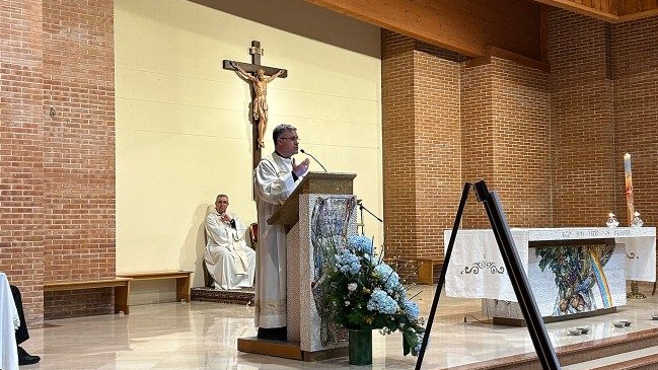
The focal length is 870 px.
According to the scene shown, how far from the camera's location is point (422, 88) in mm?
13275

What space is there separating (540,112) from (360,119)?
327 centimetres

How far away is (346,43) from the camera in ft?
43.1

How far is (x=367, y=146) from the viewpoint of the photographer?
1340cm

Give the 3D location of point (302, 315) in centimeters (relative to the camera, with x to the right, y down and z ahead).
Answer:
(-18, 87, 575)

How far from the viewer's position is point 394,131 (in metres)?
13.4

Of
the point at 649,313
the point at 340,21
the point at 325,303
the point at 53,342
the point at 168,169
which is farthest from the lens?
the point at 340,21

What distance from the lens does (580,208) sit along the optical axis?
46.5ft

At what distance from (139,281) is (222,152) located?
2.11 m

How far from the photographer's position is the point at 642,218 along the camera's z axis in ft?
44.1

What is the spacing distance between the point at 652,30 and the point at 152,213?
8222mm

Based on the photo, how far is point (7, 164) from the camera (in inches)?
317

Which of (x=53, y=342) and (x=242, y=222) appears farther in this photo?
(x=242, y=222)

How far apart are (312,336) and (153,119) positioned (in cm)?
579

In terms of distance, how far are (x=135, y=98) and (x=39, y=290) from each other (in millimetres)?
3149

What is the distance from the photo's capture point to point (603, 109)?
14.0m

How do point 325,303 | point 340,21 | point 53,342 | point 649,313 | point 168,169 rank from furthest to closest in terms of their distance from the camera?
point 340,21
point 168,169
point 649,313
point 53,342
point 325,303

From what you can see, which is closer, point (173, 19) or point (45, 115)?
point (45, 115)

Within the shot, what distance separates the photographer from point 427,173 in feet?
43.7

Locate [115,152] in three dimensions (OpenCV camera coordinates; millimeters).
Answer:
(-2444, -370, 9920)

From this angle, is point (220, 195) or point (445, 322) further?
point (220, 195)

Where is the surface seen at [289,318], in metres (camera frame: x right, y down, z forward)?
(-0.28, 0.94, 6.10)

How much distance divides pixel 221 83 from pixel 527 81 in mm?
5403
